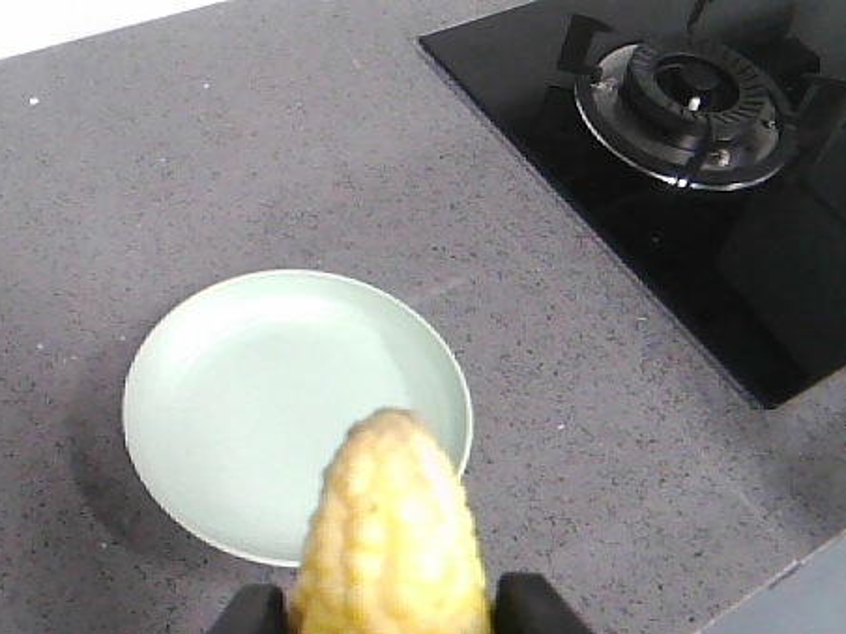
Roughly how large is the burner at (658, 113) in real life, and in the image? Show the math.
Actual size ≈ 16.8 cm
Endpoints: (581, 113), (787, 113)
Apparent size = 787 - 581 = 206 px
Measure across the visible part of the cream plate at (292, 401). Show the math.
Actual size ≈ 19.3 cm
Endpoints: (146, 487), (427, 323)
Apparent size = √((427 - 146)² + (487 - 323)²) = 325 px
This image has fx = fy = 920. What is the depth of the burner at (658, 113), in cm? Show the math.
Distance from the camera = focal length · actual size / apparent size = 920 · 16.8 / 206 = 75.0 cm
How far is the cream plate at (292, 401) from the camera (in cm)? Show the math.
Distance from the camera = focal length · actual size / apparent size = 920 · 19.3 / 325 = 54.6 cm
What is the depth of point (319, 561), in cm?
11.1
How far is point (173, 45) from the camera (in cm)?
71.0
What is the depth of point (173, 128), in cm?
66.2
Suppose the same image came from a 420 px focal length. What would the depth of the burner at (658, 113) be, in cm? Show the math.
Distance from the camera = focal length · actual size / apparent size = 420 · 16.8 / 206 = 34.3 cm
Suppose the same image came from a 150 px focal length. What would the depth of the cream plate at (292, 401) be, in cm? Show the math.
Distance from the camera = focal length · actual size / apparent size = 150 · 19.3 / 325 = 8.9 cm
